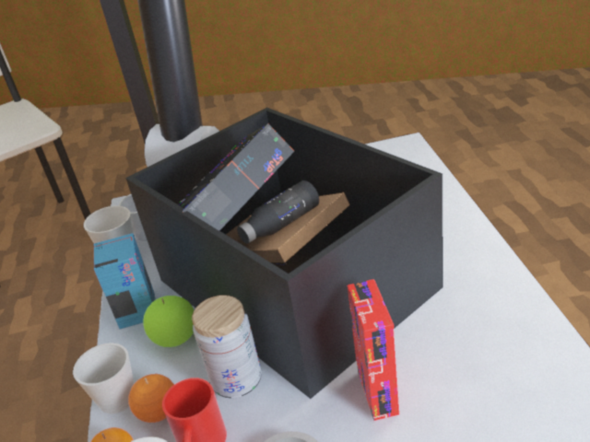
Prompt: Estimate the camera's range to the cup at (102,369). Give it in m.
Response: approximately 0.937 m

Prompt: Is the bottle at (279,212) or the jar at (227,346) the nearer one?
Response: the jar

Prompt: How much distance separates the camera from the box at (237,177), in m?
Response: approximately 0.945 m

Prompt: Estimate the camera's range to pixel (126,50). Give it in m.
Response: approximately 2.208 m

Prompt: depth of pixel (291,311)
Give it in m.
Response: approximately 0.792 m

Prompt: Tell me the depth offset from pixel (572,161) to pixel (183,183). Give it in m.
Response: approximately -1.278 m

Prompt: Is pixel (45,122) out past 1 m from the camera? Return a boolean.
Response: true

